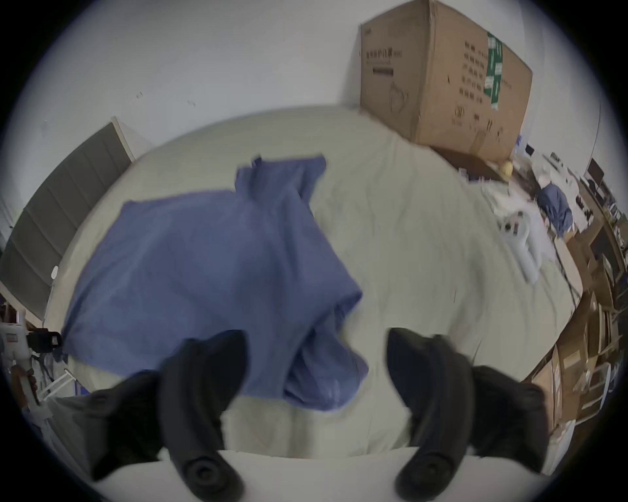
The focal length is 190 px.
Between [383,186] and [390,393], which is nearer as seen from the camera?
[390,393]

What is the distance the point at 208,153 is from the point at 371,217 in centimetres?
51.4

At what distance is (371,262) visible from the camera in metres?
0.219

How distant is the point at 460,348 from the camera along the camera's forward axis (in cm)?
14.6

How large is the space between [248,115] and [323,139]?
24.06 inches

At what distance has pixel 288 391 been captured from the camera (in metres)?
0.147

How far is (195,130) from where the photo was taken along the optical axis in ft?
2.477

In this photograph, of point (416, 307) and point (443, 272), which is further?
point (443, 272)

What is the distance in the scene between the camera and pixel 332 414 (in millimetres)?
127

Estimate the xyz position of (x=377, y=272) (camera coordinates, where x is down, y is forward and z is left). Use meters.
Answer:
(0.025, 0.211, -0.075)

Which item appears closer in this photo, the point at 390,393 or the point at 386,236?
the point at 390,393

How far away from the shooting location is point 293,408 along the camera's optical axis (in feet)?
0.438

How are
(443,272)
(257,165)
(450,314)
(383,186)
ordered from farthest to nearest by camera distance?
1. (257,165)
2. (383,186)
3. (443,272)
4. (450,314)

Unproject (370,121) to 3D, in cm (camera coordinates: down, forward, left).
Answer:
(-49.6, 57.7, -21.7)

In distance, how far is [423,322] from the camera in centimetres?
17.2

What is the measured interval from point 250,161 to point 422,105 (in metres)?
0.493

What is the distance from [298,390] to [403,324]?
4.99 inches

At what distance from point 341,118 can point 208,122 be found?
0.767m

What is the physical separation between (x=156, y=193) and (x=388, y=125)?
0.790 metres

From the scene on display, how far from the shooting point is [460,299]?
0.181 metres

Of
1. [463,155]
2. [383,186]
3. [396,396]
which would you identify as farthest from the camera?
[463,155]

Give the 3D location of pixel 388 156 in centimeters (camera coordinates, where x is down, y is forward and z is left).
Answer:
(-22.7, 38.3, -17.8)

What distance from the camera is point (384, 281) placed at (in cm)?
20.4
